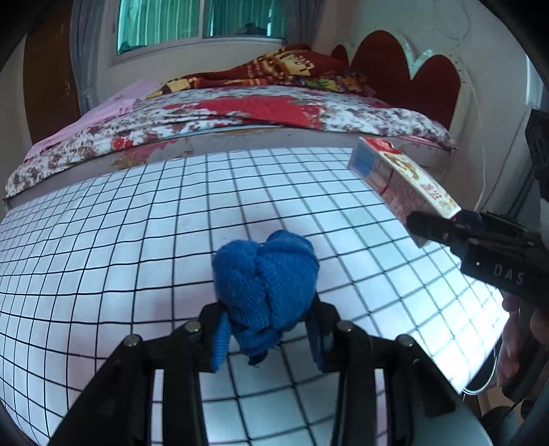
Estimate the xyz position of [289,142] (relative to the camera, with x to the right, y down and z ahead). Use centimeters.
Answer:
(5.4, -22.9, 49.2)

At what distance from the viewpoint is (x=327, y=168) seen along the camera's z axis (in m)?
0.382

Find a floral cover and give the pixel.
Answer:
(240, 117)

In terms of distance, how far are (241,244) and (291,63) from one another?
1.418m

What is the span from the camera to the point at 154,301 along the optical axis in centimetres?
17.9

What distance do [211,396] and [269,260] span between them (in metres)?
0.129

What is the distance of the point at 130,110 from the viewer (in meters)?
0.571

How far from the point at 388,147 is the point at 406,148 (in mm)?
626

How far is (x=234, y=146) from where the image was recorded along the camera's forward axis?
0.465 meters

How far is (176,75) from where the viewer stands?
4.117 feet

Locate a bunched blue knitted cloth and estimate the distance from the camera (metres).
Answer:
[264, 285], 0.082 metres

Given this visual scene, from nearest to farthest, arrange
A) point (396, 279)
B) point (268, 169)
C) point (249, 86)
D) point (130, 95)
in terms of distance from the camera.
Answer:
point (396, 279)
point (268, 169)
point (249, 86)
point (130, 95)

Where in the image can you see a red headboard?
(405, 69)

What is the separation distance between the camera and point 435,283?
194 millimetres

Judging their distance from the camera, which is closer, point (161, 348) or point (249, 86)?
point (161, 348)

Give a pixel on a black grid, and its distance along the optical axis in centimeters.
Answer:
(137, 240), 23.4 centimeters

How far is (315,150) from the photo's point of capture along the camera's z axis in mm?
447

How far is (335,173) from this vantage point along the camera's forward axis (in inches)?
14.50

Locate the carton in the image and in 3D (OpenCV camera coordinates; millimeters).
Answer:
(398, 178), at (104, -44, 140)

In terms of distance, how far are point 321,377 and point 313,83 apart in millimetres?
1400

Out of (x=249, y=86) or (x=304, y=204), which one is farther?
(x=249, y=86)

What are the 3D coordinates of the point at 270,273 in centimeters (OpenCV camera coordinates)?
(0.1, 1.6, 8.2)
